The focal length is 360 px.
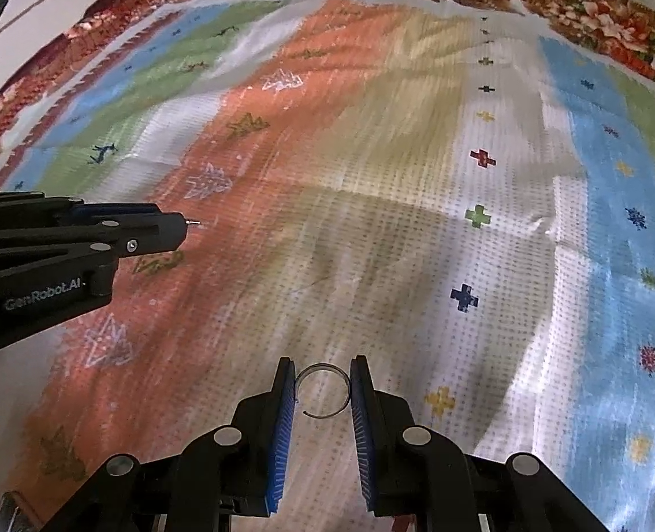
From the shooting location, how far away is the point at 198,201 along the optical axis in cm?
24.3

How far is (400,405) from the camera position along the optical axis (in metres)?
0.095

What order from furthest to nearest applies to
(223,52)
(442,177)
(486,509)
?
1. (223,52)
2. (442,177)
3. (486,509)

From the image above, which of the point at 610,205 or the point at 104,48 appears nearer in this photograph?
the point at 610,205

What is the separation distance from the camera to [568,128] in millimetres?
253

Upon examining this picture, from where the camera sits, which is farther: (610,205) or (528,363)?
(610,205)

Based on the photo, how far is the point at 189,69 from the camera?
1.180 feet

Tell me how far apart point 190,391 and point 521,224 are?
222mm

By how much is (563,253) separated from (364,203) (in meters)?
0.134

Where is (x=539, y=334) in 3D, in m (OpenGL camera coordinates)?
(0.117, -0.036, -0.168)

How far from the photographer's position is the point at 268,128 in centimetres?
27.7

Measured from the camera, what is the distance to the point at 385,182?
0.758ft

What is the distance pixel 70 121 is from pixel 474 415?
1.718 feet

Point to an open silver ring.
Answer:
(322, 390)

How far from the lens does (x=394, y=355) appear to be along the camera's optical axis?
0.174 metres

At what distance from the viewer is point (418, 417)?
0.515 ft

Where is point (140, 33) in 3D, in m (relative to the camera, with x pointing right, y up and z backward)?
(-0.344, 0.438, -0.487)

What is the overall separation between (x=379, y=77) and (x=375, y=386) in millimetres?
283
